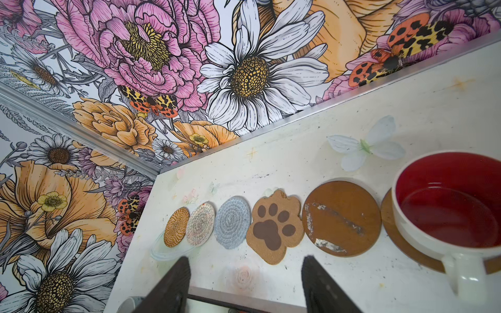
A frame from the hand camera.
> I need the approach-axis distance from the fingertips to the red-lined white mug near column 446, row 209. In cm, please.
~9.7 cm
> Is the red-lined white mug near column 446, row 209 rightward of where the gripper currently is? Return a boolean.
True
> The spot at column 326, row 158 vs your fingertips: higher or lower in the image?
Higher
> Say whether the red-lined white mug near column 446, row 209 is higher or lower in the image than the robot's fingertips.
Higher
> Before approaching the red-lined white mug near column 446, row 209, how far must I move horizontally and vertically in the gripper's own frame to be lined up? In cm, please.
Right 23.6 cm; down 4.6 cm
